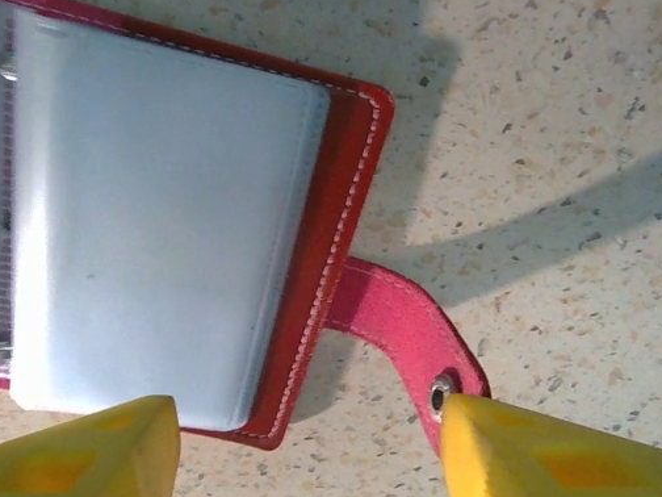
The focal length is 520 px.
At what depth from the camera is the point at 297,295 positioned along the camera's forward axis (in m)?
0.123

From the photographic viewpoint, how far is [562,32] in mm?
108

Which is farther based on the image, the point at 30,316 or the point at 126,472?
the point at 30,316

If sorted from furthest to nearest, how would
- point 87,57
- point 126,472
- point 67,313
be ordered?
point 67,313
point 87,57
point 126,472

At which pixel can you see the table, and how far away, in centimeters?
[562, 69], 11.2 centimeters

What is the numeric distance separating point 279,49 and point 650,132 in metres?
0.086

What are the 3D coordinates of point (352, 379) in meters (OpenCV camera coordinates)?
(0.006, 0.037, 0.146)

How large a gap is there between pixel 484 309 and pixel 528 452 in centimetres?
7.0

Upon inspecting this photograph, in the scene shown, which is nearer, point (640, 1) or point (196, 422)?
point (640, 1)

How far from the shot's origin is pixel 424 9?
104 mm

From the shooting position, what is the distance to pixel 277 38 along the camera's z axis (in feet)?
0.344

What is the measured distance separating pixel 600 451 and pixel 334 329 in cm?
7.5

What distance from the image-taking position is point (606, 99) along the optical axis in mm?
115

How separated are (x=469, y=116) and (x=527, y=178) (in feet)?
0.070

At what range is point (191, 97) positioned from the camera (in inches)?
3.92

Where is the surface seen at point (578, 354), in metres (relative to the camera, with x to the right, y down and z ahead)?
(0.068, 0.029, 0.147)

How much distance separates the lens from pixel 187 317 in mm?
122

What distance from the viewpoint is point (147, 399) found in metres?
0.086
